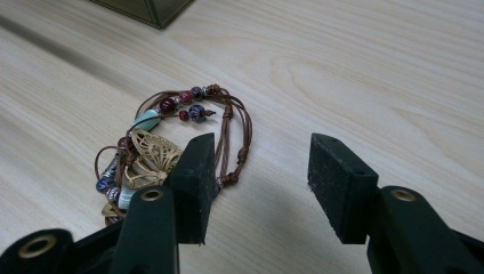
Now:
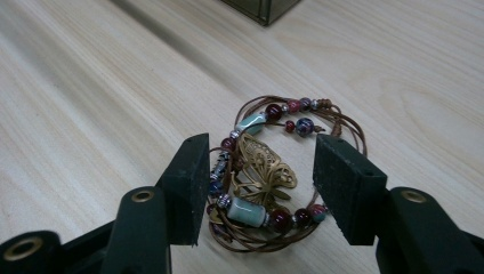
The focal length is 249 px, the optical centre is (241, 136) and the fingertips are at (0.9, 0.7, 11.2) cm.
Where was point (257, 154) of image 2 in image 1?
[152, 147]
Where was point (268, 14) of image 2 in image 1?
[157, 16]
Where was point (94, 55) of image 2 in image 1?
out of view
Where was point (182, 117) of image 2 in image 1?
[83, 127]
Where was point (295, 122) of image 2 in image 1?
[187, 111]
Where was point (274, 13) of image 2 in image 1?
[166, 14]
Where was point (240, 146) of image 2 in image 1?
[133, 142]
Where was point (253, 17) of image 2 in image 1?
[148, 22]
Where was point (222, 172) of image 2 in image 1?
[114, 169]
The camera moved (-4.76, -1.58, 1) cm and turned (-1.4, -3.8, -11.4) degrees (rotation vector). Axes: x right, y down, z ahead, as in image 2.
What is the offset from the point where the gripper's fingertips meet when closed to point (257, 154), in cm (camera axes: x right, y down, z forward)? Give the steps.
Same point in image 1: (152, 147)
Lens distortion: small
With the camera's turn undone = (152, 147) rotated by (1.4, 3.8, 11.4) degrees = (170, 125)
Parallax in x = 170 - 257 = -87 px
Pixels from centre = 170 - 241 = -71 px
Depth = (focal length · move right - pixels from centre · move ahead) / parallax = (249 · (-4.76) - (-71) · 1) / (-87) = (-1185.24 - (-71)) / (-87) = -1114.24 / (-87) = 12.8 cm
Right of the camera = (x - centre x) · depth / focal length = (257 - 241) · 12.8 / 249 = 0.8 cm
Down from the camera = (y - centre y) · depth / focal length = (154 - 136) · 12.8 / 249 = 0.9 cm
Offset = (right, down, depth) - fingertips = (0.8, 0.9, 12.8) - (0.9, 0.7, 11.2) = (-0.1, 0.2, 1.6) cm
Between the fingers? maybe
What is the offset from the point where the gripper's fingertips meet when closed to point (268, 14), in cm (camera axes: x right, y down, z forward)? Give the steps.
Same point in image 1: (157, 16)
Lens distortion: small
With the camera's turn undone = (157, 16) rotated by (1.4, 3.8, 11.4) degrees = (200, -2)
Parallax in x = 200 - 268 = -68 px
Pixels from centre = 200 - 241 = -41 px
Depth = (focal length · move right - pixels from centre · move ahead) / parallax = (249 · (-4.76) - (-41) · 1) / (-68) = (-1185.24 - (-41)) / (-68) = -1144.24 / (-68) = 16.8 cm
Right of the camera = (x - centre x) · depth / focal length = (268 - 241) · 16.8 / 249 = 1.8 cm
Down from the camera = (y - centre y) · depth / focal length = (14 - 136) · 16.8 / 249 = -8.2 cm
Offset = (right, down, depth) - fingertips = (1.8, -8.2, 16.8) - (0.9, 0.7, 11.2) = (0.9, -8.9, 5.6) cm
Between the fingers? no
